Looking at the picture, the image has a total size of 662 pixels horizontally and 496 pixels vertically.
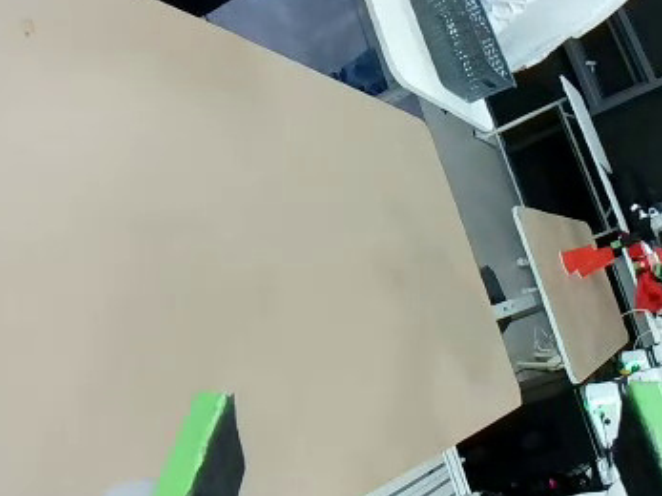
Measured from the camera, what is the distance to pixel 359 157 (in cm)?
105.7

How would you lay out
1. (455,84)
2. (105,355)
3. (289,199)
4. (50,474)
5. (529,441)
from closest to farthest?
(50,474)
(105,355)
(289,199)
(455,84)
(529,441)

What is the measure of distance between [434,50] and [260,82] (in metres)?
0.88

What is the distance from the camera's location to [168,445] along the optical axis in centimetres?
55.3

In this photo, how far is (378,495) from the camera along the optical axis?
1.00 meters

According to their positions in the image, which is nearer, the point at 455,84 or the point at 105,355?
the point at 105,355

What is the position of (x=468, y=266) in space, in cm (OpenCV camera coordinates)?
(25.6, 3.5, 127.9)

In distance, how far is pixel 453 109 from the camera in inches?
64.23

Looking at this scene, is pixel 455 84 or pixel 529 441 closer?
pixel 455 84

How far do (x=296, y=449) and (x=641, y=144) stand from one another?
3.80 metres

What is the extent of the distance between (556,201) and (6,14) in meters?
4.11

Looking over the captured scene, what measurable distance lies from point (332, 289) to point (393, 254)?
0.657ft

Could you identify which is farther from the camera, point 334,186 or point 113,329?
point 334,186

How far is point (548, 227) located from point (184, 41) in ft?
6.17

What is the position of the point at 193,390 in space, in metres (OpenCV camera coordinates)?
(-0.124, 0.126, 0.603)

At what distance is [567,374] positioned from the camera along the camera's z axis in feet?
6.68

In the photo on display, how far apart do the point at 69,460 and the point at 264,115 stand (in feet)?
1.71

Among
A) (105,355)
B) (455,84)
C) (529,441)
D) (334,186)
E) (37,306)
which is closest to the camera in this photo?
(37,306)

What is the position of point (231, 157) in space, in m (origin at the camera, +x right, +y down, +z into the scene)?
(-0.114, -0.101, 0.779)

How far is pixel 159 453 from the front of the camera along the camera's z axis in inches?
21.35

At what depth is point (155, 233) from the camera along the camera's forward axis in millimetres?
635

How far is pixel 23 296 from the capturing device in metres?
0.49

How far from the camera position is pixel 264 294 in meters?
0.74
